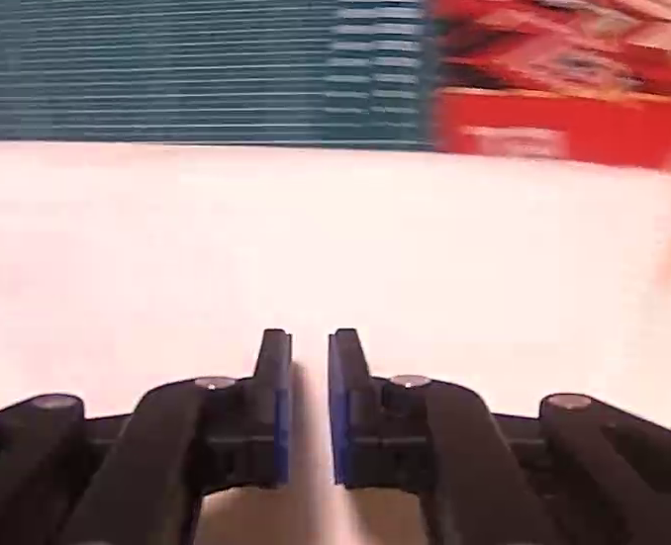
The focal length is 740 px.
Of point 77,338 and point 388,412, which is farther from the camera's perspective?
point 77,338

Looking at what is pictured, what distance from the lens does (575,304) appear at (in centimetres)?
18.6

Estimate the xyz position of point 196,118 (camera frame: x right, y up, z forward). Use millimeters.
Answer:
(-54, 59, 277)

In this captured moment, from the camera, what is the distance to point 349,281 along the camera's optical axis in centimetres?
19.9

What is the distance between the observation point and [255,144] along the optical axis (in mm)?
262

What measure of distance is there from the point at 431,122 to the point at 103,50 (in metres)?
0.159

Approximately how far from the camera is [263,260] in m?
0.207

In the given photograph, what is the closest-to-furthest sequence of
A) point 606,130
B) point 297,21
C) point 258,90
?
1. point 606,130
2. point 258,90
3. point 297,21

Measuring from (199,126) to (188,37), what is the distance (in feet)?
0.234

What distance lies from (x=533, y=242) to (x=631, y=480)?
13.6cm

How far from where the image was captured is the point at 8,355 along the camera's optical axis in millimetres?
189

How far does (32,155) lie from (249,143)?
81 millimetres

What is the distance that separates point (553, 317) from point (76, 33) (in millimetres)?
268

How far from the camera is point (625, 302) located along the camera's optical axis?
184 mm

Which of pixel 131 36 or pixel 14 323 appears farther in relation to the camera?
pixel 131 36

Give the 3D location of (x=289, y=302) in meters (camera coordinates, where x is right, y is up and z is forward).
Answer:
(-0.012, -0.008, 0.195)

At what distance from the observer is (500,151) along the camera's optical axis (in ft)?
0.826

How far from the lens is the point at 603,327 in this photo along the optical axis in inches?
7.12

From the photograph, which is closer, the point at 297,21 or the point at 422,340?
the point at 422,340

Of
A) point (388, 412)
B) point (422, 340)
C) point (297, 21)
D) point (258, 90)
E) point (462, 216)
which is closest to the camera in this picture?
point (388, 412)

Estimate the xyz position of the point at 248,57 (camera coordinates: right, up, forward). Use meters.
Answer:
(-0.037, 0.091, 0.303)

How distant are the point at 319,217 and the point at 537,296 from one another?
69 mm

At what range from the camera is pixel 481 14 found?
1.042ft
